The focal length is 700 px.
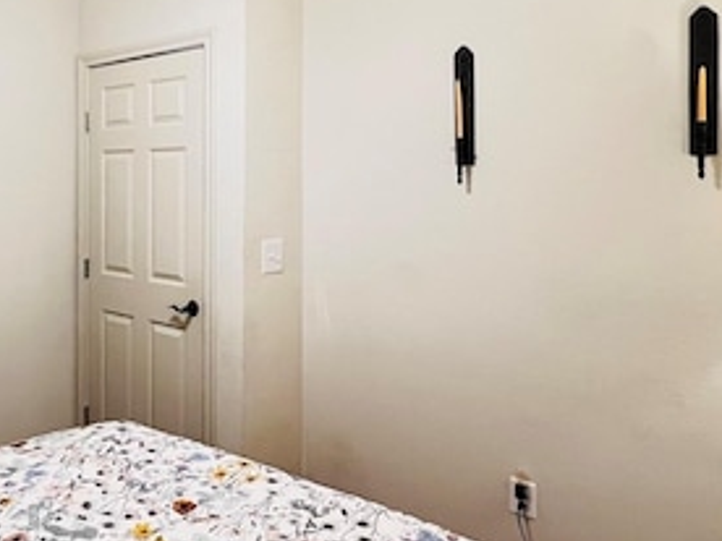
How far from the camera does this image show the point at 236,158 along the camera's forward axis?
2.59 metres

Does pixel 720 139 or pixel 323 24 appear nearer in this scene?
pixel 720 139

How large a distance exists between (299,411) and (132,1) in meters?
1.89

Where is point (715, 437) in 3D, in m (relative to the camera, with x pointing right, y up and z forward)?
(0.93, -0.43, 2.31)

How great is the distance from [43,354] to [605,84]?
2.49m

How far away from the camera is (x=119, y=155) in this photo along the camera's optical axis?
2944 mm

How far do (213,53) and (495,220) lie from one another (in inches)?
47.4

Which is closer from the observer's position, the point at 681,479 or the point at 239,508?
the point at 239,508

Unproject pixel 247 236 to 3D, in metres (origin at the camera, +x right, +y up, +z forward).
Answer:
(-0.45, 0.13, 2.64)

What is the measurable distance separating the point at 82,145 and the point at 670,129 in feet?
7.66

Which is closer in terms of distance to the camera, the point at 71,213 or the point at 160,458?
the point at 160,458

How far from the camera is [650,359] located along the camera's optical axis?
7.74 feet

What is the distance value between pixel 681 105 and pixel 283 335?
1.57 m

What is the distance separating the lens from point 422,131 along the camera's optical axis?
2.61m

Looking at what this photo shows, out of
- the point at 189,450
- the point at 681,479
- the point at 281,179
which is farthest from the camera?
the point at 281,179

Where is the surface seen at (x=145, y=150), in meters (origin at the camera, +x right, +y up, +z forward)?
(-0.94, 0.52, 2.85)

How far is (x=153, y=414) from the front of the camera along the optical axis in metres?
2.98

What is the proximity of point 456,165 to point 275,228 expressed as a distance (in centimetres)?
73

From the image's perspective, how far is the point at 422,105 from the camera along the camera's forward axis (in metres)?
2.60

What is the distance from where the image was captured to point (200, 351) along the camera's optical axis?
2.79 m

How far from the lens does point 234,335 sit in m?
2.68

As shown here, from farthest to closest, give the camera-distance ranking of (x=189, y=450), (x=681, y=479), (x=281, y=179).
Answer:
(x=281, y=179) → (x=681, y=479) → (x=189, y=450)

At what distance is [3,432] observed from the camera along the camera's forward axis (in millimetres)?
2902
